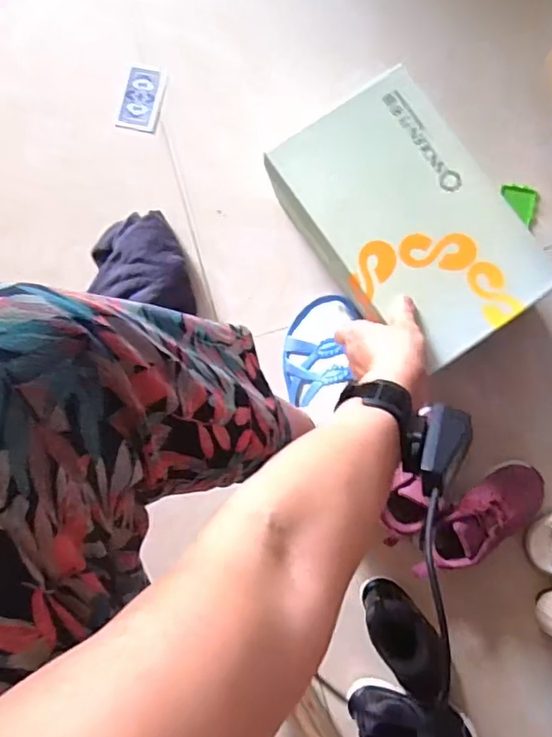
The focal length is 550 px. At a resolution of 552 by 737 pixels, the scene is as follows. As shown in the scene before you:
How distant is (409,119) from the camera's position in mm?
596

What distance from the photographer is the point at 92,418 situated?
0.985 feet

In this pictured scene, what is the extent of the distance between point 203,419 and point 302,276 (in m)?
0.362

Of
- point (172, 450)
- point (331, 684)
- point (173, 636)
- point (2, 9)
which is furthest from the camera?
point (2, 9)

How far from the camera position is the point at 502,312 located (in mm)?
566

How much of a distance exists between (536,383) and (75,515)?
58.5cm

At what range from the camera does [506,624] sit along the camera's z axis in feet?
2.191

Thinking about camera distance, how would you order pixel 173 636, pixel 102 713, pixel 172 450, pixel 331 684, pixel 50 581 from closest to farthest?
pixel 102 713 < pixel 173 636 < pixel 50 581 < pixel 172 450 < pixel 331 684

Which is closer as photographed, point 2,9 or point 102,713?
point 102,713

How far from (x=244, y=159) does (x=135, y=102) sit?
172mm

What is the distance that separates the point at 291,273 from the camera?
70.6cm

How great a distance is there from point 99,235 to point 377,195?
0.376 metres

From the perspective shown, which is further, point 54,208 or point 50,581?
point 54,208

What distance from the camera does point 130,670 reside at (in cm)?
17.1

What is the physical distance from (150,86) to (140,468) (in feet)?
2.025

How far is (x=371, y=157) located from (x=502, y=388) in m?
0.327

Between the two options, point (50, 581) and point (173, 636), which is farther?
point (50, 581)

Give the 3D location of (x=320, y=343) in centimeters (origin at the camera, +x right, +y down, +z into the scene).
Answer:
(5.4, -3.0, 66.1)

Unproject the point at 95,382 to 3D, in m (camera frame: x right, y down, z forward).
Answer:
(-0.099, 0.008, 0.301)

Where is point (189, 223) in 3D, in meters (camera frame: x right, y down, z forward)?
(-0.116, -0.194, 0.734)

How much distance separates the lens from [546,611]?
2.101ft

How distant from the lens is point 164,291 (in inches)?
27.54

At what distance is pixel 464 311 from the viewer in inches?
22.35
